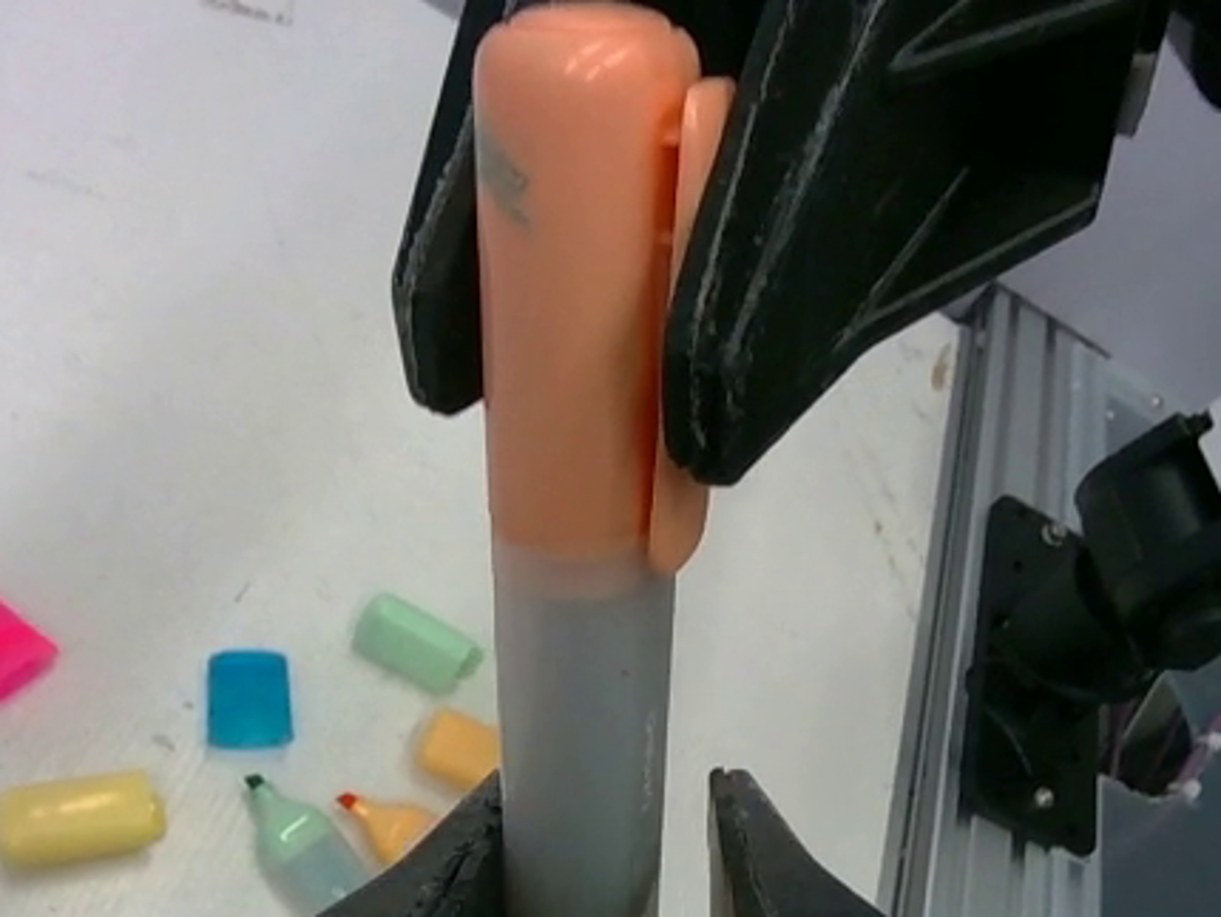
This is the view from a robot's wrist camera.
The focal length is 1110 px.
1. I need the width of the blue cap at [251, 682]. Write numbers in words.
Twenty-six millimetres.
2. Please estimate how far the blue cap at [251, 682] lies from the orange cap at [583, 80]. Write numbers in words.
Three hundred thirty-one millimetres.
